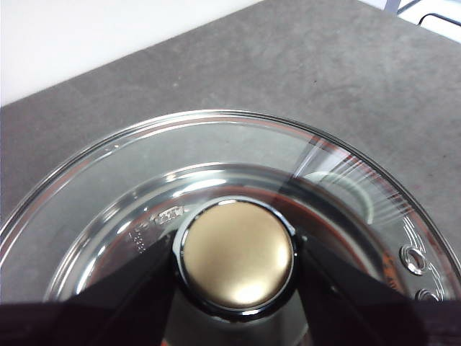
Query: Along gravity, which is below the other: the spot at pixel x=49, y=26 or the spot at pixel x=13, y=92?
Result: the spot at pixel x=13, y=92
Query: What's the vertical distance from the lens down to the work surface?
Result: 35.6 cm
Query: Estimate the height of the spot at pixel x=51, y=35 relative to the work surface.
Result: 8.7 cm
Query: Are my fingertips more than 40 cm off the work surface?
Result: no
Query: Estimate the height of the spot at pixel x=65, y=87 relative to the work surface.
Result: 0.0 cm
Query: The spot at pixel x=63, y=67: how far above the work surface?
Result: 2.5 cm
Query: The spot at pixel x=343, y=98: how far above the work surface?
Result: 0.0 cm
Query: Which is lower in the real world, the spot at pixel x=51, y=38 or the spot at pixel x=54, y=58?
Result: the spot at pixel x=54, y=58
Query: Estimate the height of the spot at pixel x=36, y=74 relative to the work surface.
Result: 3.3 cm
